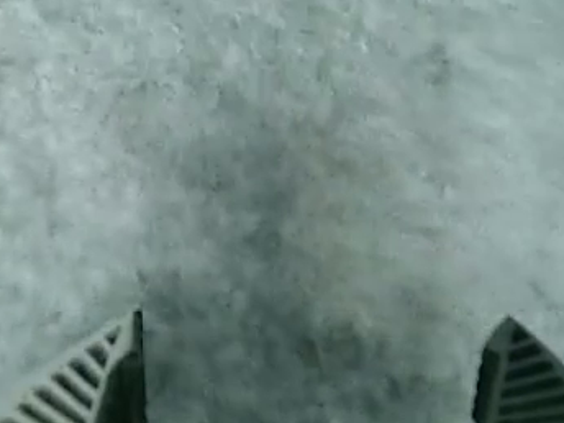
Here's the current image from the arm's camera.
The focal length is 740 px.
* **closer: point (217, 95) or point (538, 105):** Point (217, 95).
* **distance camera to point (515, 166):** 180 mm.
* **point (2, 318) depth estimate:** 135 mm.
* **Distance (point (2, 318), point (484, 320)):** 104 mm.
